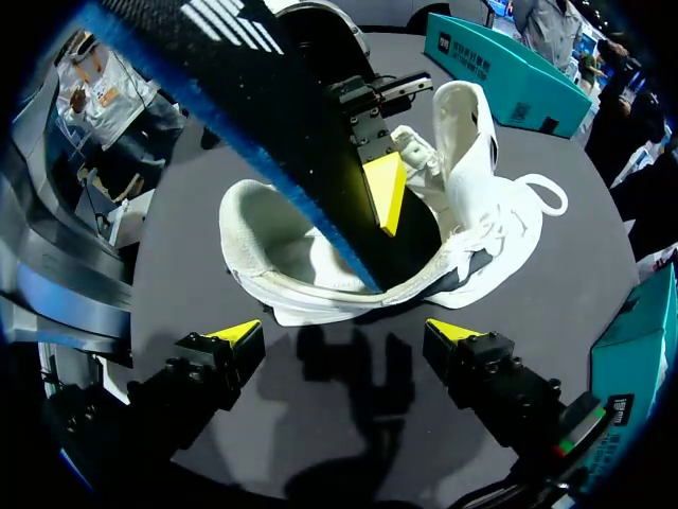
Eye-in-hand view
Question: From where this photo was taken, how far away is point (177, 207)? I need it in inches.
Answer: About 10.0 inches

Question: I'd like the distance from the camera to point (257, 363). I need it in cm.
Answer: About 9.9 centimetres

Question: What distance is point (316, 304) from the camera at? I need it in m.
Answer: About 0.120 metres

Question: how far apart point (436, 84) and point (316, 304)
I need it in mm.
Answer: About 474 millimetres

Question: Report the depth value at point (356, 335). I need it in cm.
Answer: About 18.1 centimetres

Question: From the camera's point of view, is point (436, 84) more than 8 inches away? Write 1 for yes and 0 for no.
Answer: 1

